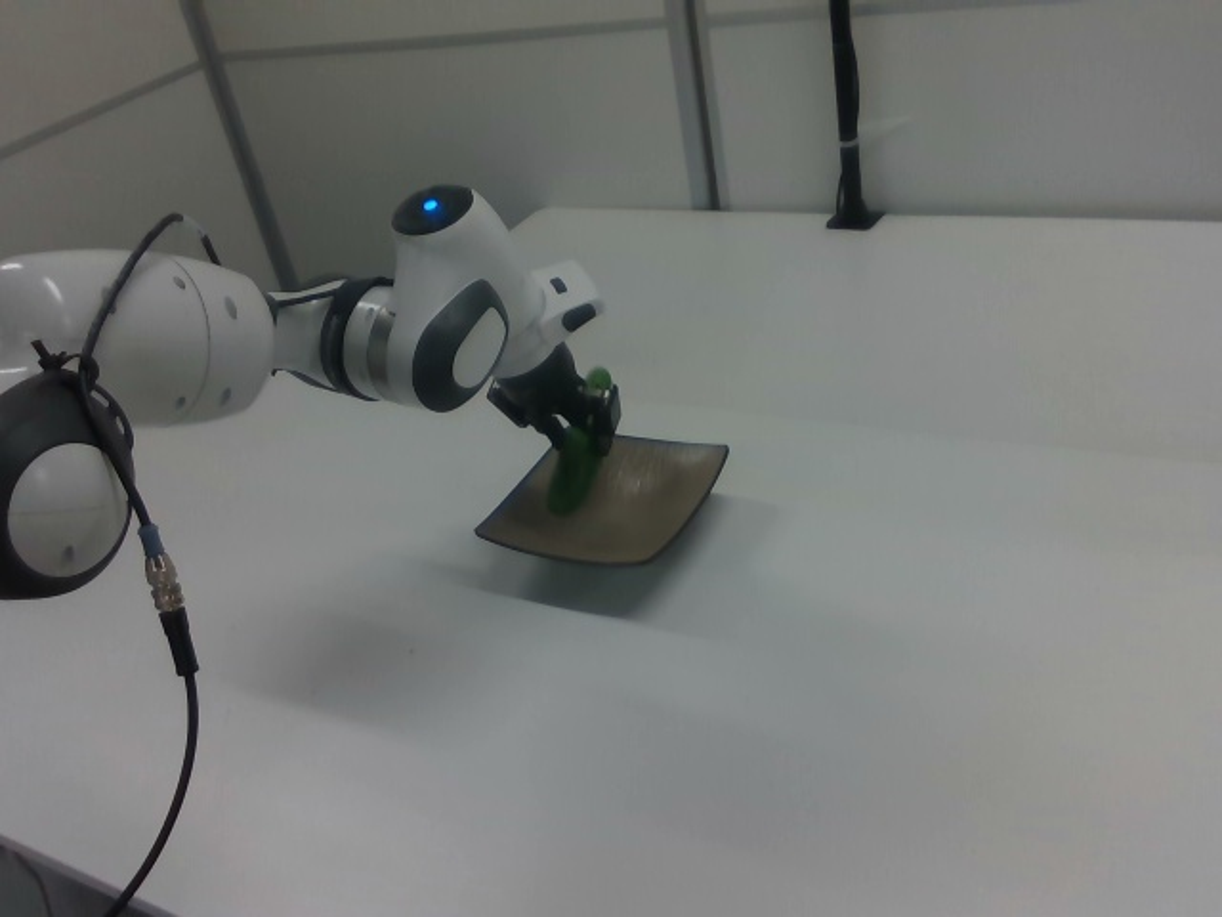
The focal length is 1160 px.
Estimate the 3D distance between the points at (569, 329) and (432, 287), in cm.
16.6
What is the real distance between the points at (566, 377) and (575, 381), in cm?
1.8
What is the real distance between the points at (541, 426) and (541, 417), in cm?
2.3
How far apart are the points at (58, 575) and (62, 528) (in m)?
0.028
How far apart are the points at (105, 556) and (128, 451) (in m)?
0.059
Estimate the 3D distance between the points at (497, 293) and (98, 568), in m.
0.437
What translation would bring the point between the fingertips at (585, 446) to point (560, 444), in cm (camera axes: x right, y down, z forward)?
-2.6, -0.2, 0.3
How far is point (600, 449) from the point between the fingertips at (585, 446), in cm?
3.3
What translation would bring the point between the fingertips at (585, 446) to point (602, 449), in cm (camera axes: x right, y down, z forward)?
1.8, 0.4, -2.8
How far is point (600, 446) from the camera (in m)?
1.174
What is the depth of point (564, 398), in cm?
110.8
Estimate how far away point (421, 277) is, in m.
0.910
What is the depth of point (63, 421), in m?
0.584
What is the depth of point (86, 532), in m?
0.582
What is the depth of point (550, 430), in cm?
118.9
